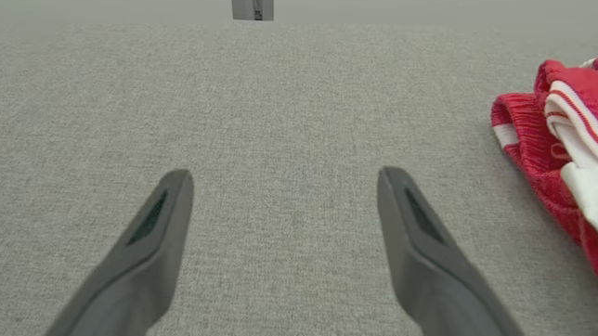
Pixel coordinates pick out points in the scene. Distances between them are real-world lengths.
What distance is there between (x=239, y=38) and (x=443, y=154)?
21.0cm

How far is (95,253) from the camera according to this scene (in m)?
0.20

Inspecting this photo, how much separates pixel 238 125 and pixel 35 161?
11.4 centimetres

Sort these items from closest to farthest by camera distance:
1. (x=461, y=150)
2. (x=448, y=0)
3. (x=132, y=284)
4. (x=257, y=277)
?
(x=132, y=284)
(x=257, y=277)
(x=461, y=150)
(x=448, y=0)

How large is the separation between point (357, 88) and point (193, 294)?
0.19m

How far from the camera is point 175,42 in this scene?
37.7 cm

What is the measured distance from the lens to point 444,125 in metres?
0.28

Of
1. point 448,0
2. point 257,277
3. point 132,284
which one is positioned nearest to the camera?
point 132,284

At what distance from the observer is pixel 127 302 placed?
0.251 feet

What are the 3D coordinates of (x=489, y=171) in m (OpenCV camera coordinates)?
(0.103, 0.001, 0.253)

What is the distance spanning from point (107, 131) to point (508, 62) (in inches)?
11.82

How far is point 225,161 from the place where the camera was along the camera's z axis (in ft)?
0.82

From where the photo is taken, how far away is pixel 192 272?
19.7cm

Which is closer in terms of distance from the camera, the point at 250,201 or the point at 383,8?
the point at 250,201

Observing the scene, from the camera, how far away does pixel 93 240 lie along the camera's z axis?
20.6cm

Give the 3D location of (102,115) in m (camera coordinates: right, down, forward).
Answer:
(-0.124, -0.033, 0.280)

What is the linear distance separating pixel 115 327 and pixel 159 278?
0.049 ft

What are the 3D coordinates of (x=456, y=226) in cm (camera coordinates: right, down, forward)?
(7.4, 2.8, 22.2)

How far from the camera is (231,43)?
37.5 centimetres

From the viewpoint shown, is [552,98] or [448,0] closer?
[552,98]

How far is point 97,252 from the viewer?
202 millimetres

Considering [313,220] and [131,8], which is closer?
[313,220]

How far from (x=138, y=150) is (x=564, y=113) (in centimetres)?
21.8
